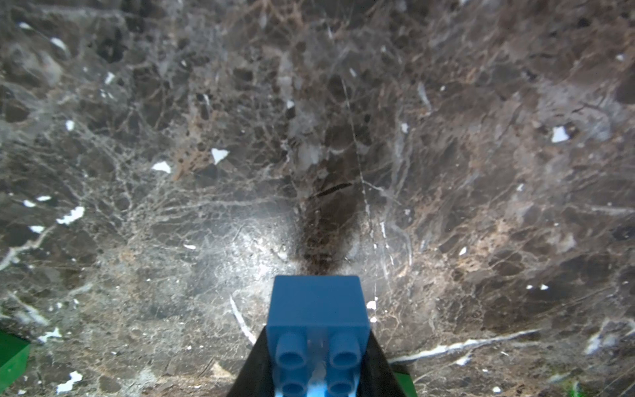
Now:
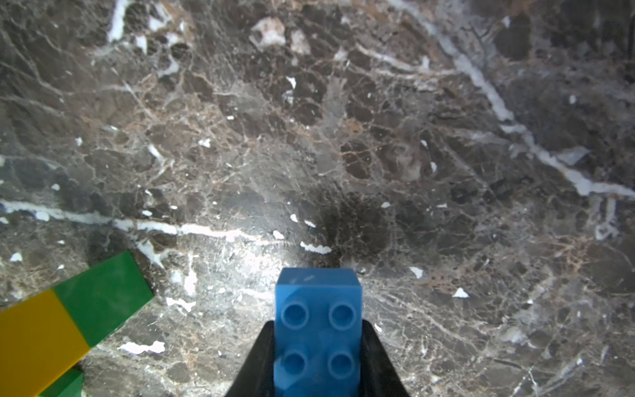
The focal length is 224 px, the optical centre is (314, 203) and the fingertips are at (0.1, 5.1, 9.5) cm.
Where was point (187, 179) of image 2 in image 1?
out of view
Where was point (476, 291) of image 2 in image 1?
[229, 139]
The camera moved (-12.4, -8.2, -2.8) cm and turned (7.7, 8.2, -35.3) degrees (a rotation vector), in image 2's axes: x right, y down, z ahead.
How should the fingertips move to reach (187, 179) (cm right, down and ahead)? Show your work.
Match in image 1: out of view, so can't triangulate
Estimated depth ≈ 12.3 cm
Right of the camera = (x - centre x) * depth / focal length = (187 - 314) * 12.3 / 224 = -7.0 cm
Down from the camera = (y - centre y) * depth / focal length = (179 - 203) * 12.3 / 224 = -1.3 cm
Offset = (right, down, depth) - fingertips = (-7.0, -1.3, 12.3) - (0.1, 5.1, 9.5) = (-7.1, -6.4, 2.8) cm
Would closing now pinch that exact spot? no
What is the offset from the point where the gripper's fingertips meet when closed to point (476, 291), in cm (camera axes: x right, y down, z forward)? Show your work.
Match in image 1: (229, 139)
Lens distortion: small
Corrected for the turn = (229, 139) rotated by (-7.7, -8.2, 35.3) degrees = (242, 120)
Disparity in x = 242 - 476 = -234 px
Pixels from centre = 242 - 314 = -72 px
Depth = (focal length * move right - pixels from centre * move ahead) / disparity = (224 * (-12.4) - (-72) * (-2.8)) / (-234) = (-2777.6 - 201.6) / (-234) = -2979.2 / (-234) = 12.7 cm
Right of the camera ≈ 9.2 cm
Down from the camera ≈ 4.6 cm
Offset = (right, down, depth) - fingertips = (9.2, 4.6, 12.7) - (0.1, 5.1, 9.5) = (9.1, -0.5, 3.2) cm
Would closing now pinch that exact spot? no
